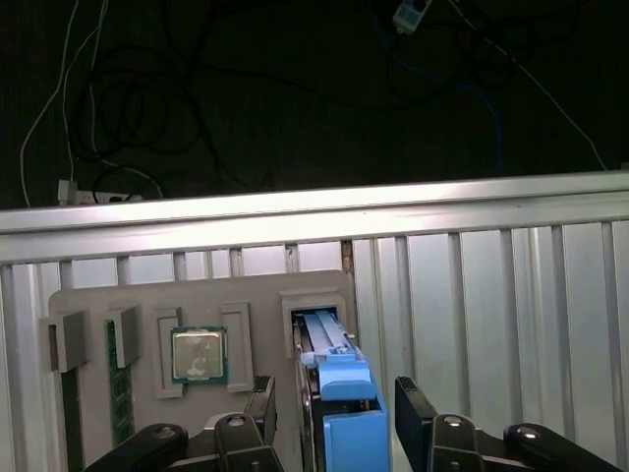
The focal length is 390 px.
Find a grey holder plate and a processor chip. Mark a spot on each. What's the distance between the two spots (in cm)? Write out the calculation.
Grey holder plate: pixel (260, 295), depth: about 26.9 cm
Processor chip: pixel (199, 355), depth: about 25.5 cm
Gap across the image: about 5.4 cm
Depth gap = 26.9 - 25.5 = 1.4 cm
Distance = sqrt(gap across the image^2 + depth gap^2) = sqrt(5.4^2 + 1.4^2) = 5.6 cm
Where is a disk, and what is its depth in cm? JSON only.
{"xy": [345, 380], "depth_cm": 12.5}
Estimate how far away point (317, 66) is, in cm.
111.2
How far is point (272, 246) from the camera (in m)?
0.279
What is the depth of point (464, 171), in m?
1.139
